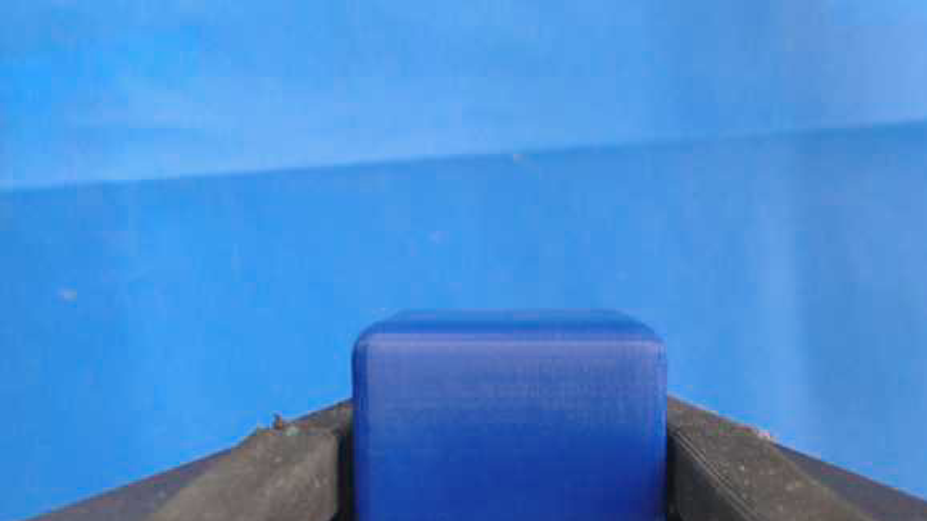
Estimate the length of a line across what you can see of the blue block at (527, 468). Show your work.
Actual size ≈ 4.0 cm
Opposite edges: (353, 468), (666, 468)
Size in pixels = 666 - 353 = 313 px
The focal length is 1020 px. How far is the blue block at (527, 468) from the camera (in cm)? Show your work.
Distance = focal length * actual size / size in pixels = 1020 * 4.0 / 313 = 13.0 cm
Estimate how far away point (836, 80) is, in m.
0.358
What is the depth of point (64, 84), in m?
0.365
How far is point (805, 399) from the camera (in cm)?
36.9
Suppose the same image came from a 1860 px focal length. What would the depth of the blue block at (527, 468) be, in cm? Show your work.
Distance = focal length * actual size / size in pixels = 1860 * 4.0 / 313 = 23.8 cm
